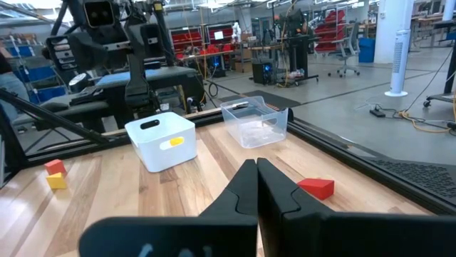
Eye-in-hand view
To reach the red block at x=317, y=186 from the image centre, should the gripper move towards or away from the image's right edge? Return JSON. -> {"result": "towards"}
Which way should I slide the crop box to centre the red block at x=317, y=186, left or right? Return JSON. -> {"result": "right"}
